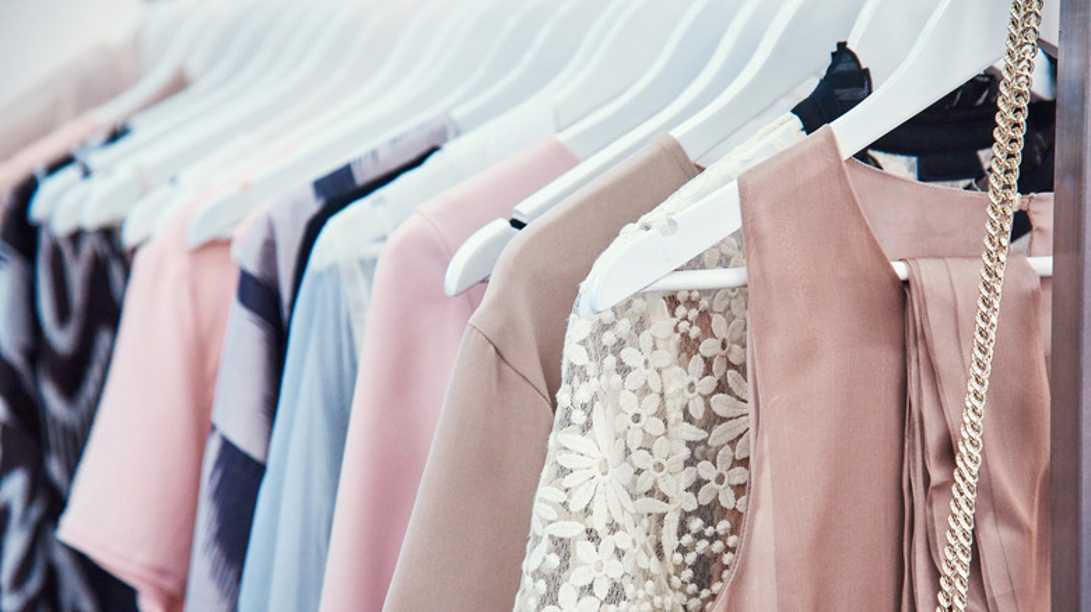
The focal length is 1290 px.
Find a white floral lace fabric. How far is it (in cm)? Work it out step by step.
Pixel: (653, 433)
Opposite edges: (595, 609), (779, 119)
Size in the image = √((779 - 595)² + (609 - 119)²) = 523 px
Physical size ≈ 36.0 cm
Depth = focal length × physical size / size in the image = 1290 × 36.0 / 523 = 88.8 cm
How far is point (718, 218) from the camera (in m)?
0.852
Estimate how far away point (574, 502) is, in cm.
85.0
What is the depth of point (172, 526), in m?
1.171
